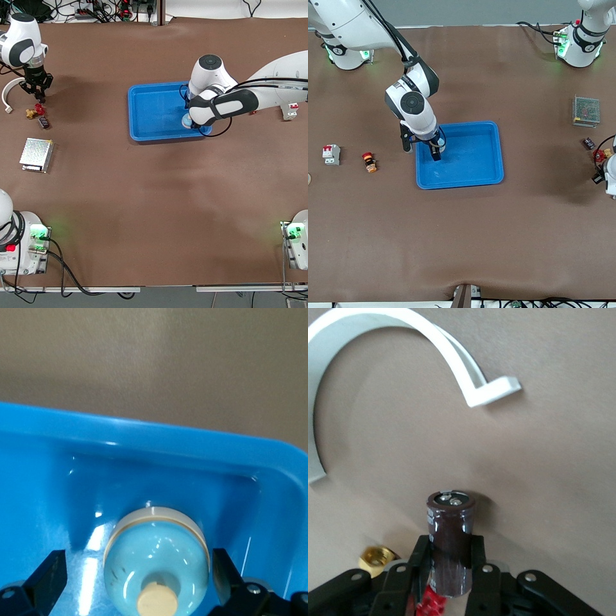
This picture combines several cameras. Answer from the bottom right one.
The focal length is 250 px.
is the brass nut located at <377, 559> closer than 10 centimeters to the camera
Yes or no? no
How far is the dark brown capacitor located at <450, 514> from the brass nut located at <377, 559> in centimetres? 9.6
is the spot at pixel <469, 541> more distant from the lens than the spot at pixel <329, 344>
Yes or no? no
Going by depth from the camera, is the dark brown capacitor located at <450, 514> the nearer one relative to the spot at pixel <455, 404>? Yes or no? yes
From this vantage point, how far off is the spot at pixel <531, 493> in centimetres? 15.8
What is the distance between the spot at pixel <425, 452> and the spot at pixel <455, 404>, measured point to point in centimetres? 4.1
